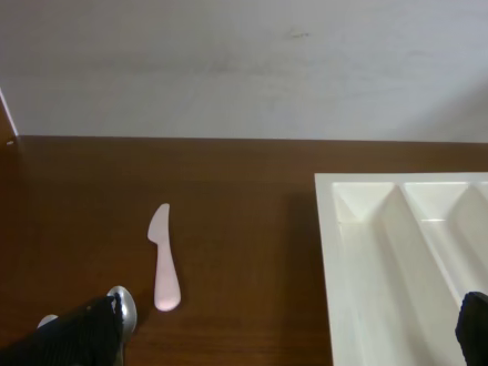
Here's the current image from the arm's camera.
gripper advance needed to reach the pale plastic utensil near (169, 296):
16.4 cm
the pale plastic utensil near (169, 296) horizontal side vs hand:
left
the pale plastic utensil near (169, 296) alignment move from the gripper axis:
left by 10.5 cm, down by 14.7 cm
